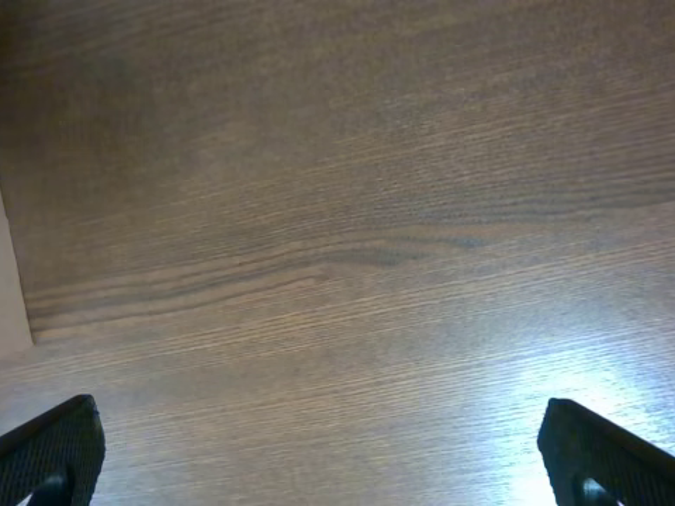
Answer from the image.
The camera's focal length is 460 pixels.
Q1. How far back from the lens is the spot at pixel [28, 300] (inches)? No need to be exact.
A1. about 12 inches

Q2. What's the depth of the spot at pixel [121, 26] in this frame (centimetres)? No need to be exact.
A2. about 29 centimetres

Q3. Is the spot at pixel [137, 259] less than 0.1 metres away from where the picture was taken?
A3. no

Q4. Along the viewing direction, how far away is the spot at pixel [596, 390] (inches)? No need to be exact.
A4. about 11 inches

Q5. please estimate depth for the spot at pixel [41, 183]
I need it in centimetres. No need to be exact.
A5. about 29 centimetres

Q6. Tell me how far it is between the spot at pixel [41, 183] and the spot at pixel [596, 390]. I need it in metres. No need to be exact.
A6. about 0.38 metres

